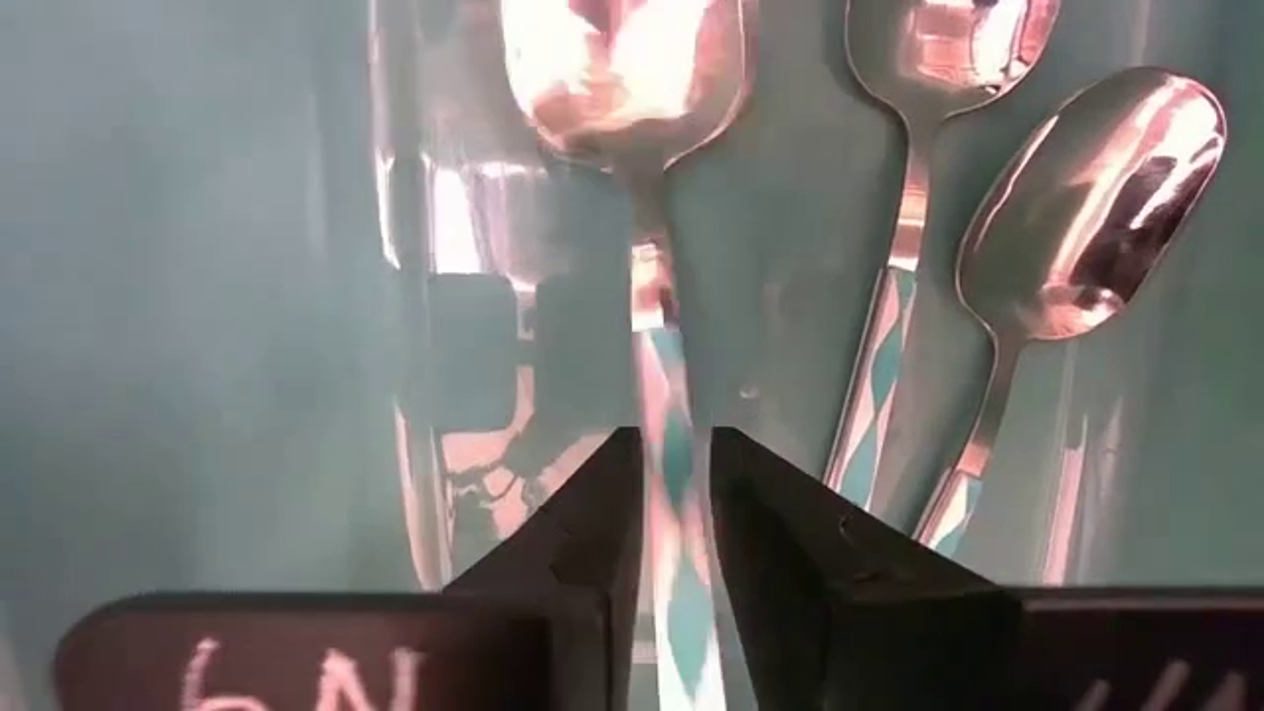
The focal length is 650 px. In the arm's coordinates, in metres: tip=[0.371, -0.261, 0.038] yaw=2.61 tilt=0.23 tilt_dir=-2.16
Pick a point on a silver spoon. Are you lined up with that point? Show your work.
Silver spoon: at (631, 79)
Going straight down, the gripper lands at: (678, 425)
Gap right in the image ≈ -0.010 m
Gap up in the image ≈ 0.065 m
Image right, in the arm's axes = (cos(yaw), sin(yaw)) = (cos(2.61), sin(2.61)) = (-0.862, 0.507)
Image up, in the arm's axes = (-sin(yaw), cos(yaw)) = (-0.507, -0.862)
Move = gap right · image right + gap up · image up = -0.010 · (-0.862, 0.507) + 0.065 · (-0.507, -0.862) = (-0.024, -0.061) m
Goal = tip + move = (0.371, -0.261) + (-0.024, -0.061) = (0.347, -0.322) m
Length of the move = √((-0.024)² + (-0.061)²) = 0.066 m
Lined up (within 0.02 m)? 0.066 ≥ 0.02, so no
